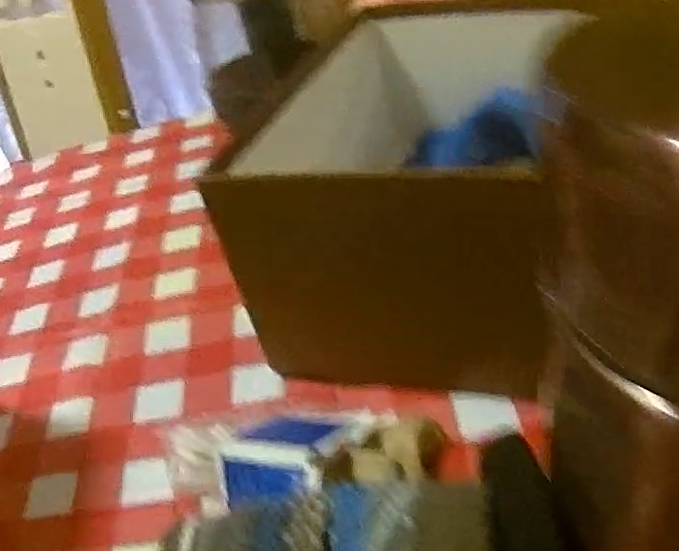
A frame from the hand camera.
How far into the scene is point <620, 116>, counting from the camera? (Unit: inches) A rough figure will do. 5 inches
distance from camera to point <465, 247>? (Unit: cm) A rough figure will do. 28 centimetres
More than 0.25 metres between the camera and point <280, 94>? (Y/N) Y
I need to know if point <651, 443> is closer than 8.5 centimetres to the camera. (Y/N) N
